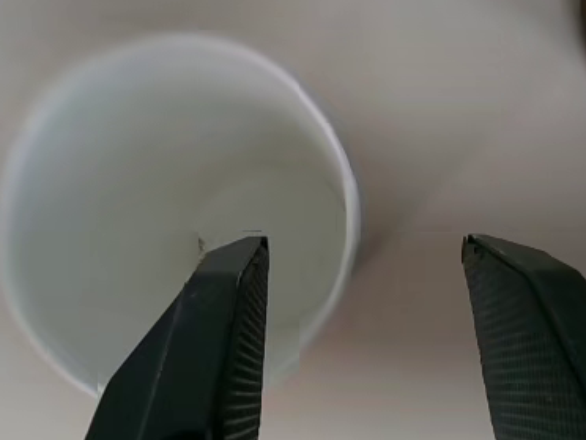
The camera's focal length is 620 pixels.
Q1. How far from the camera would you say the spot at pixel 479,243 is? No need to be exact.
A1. 4 inches.

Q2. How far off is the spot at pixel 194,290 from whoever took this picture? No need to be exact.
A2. 3 inches.

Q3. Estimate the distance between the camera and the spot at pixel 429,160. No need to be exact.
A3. 8 inches.

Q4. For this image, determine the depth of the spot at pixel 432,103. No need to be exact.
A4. 8 inches.

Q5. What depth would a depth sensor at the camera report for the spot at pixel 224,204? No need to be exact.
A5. 7 inches.

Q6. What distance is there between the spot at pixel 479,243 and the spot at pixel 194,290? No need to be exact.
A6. 2 inches.

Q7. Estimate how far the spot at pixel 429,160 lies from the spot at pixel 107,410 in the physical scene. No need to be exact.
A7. 6 inches.

